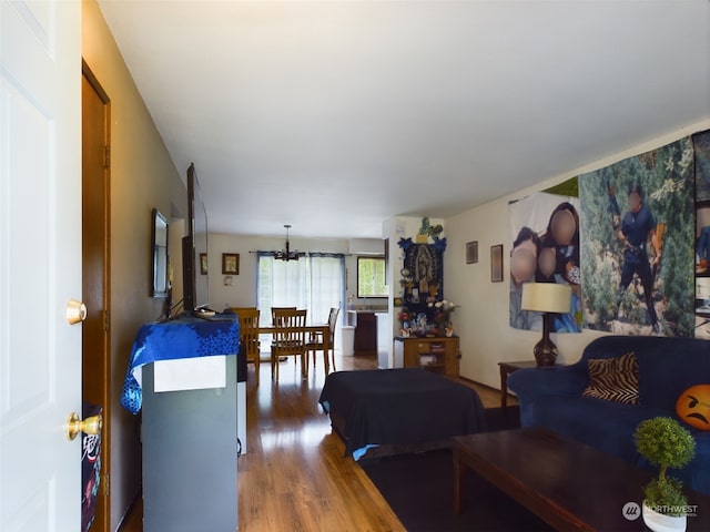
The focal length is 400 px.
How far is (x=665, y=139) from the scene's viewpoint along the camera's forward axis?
285cm

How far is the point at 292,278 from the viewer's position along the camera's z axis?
7.89 meters

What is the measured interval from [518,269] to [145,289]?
3.61 meters

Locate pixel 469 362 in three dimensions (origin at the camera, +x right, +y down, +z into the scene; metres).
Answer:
(1.53, 1.29, 5.32)

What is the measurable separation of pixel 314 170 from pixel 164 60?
1784 millimetres

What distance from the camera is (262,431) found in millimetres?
3363

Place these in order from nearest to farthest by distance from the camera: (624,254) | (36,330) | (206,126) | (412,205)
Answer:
1. (36,330)
2. (206,126)
3. (624,254)
4. (412,205)

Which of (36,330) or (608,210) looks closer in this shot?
(36,330)

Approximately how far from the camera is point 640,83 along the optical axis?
2.13 m

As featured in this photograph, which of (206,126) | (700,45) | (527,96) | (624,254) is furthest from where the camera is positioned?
(624,254)

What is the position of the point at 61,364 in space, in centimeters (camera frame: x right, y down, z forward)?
(-60, 20, 82)

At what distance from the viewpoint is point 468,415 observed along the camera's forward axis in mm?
2941

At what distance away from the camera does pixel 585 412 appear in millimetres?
2512

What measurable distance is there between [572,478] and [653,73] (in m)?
2.01

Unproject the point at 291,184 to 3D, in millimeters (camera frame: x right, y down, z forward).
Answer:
(-654, -836, 4094)

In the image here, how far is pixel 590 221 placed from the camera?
346 cm

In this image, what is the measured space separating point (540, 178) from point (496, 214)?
922mm

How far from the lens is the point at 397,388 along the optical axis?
10.0 ft

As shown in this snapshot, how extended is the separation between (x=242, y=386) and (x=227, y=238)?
522 centimetres

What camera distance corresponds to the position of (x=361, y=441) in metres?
2.71

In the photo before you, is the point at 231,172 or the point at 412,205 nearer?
the point at 231,172

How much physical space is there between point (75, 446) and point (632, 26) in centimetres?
240
